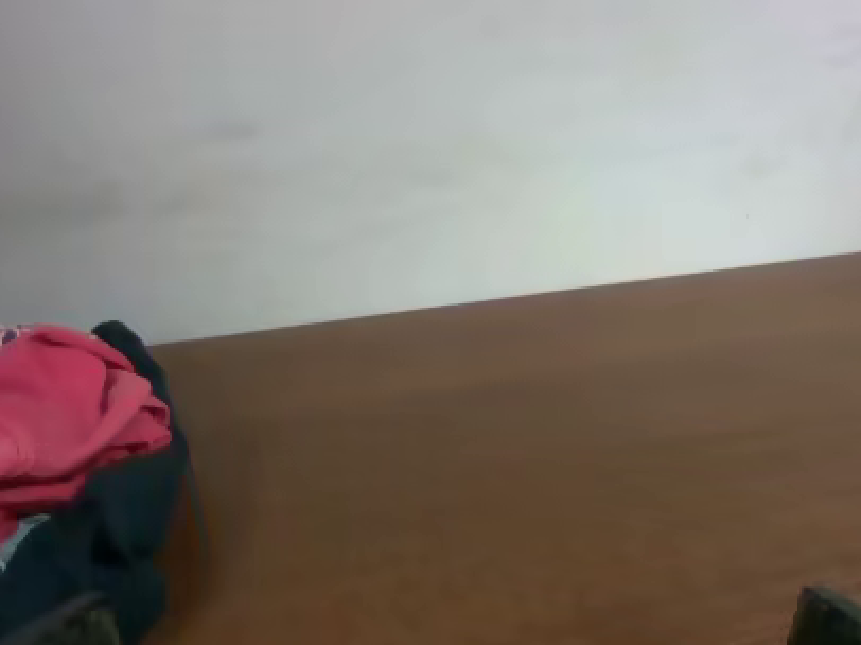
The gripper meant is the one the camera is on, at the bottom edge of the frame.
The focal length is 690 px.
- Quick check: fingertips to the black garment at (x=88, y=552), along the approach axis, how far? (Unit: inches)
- 5.8in
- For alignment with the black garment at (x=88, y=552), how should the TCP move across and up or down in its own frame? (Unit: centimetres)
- 15.1cm to the left, 11.2cm down
